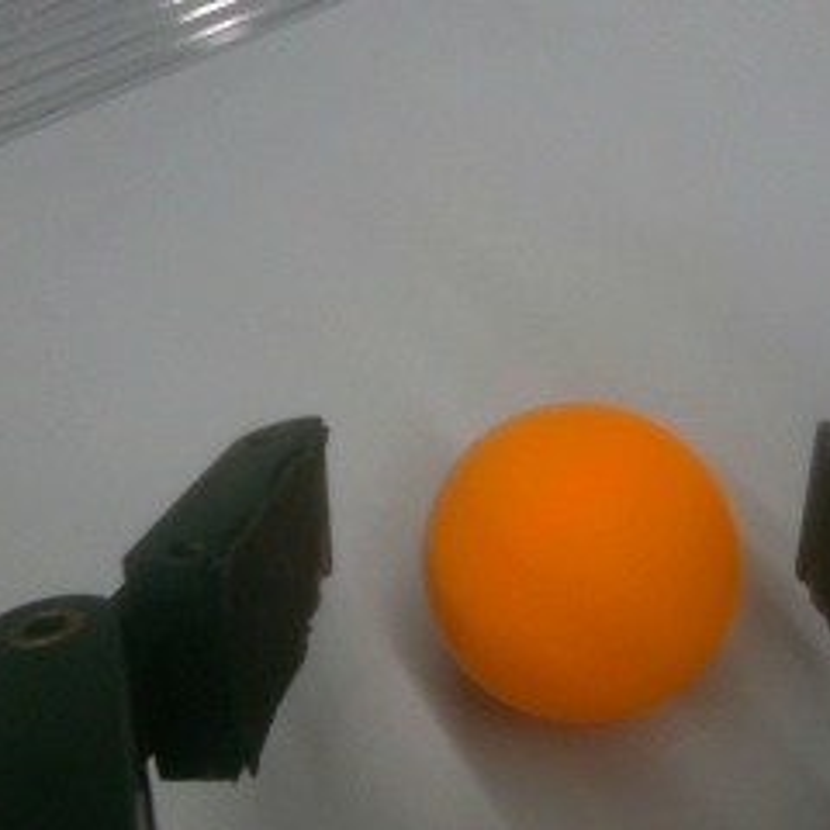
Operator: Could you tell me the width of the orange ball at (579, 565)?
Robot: 4 centimetres
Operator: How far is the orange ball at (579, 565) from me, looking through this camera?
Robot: 9 centimetres
